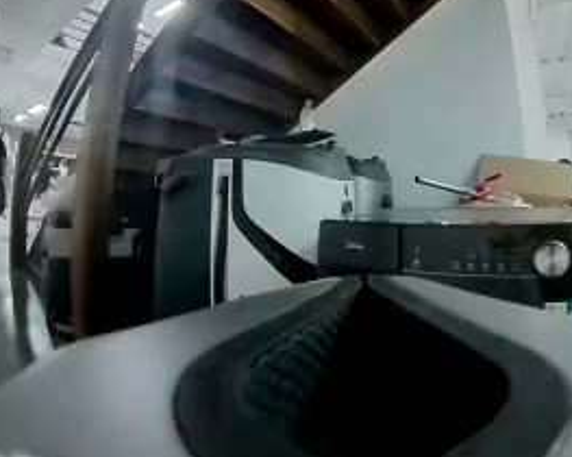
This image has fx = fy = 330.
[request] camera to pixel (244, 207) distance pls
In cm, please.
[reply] approx. 106.2 centimeters
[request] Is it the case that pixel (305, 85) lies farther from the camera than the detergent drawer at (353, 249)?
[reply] yep
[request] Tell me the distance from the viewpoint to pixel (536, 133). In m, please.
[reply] approx. 1.824 meters
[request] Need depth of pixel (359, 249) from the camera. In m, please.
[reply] approx. 0.711 meters
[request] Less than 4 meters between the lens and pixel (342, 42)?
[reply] yep
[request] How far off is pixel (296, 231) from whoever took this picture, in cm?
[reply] approx. 102.3 centimeters
